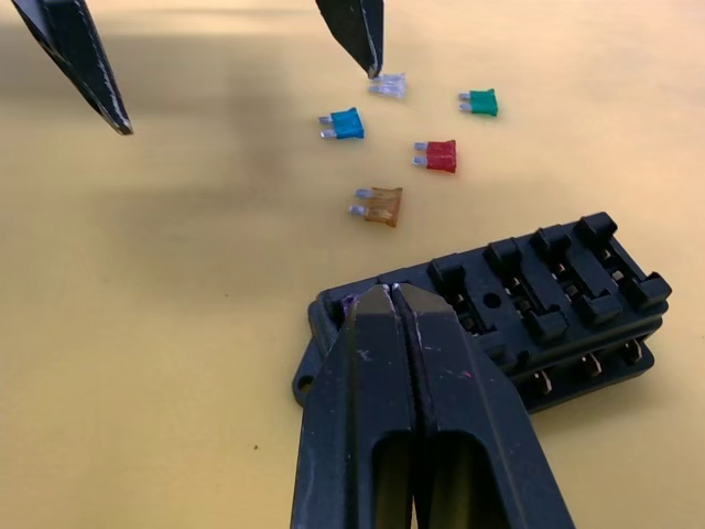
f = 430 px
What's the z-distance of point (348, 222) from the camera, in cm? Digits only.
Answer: 16.1
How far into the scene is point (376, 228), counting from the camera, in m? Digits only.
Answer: 0.159
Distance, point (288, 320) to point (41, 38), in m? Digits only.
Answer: 0.104
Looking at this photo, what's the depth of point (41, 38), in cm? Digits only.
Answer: 11.5
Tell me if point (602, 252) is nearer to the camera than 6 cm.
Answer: No
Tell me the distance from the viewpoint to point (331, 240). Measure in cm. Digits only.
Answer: 15.5
